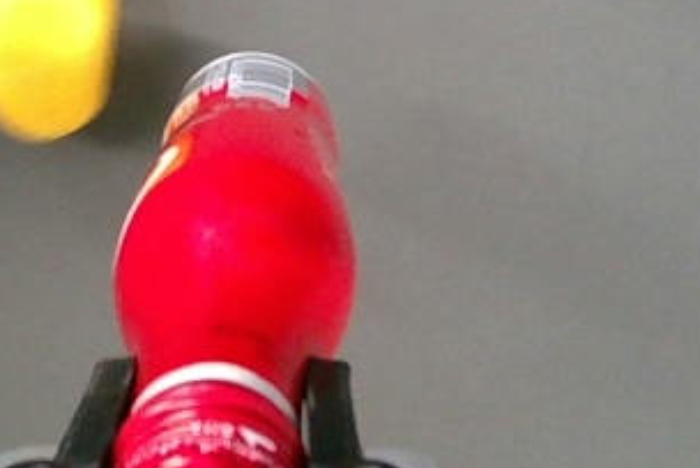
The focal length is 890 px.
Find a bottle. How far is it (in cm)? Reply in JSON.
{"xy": [236, 268], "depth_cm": 15.3}
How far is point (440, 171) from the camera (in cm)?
39.5
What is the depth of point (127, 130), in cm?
38.6
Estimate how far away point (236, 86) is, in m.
0.22
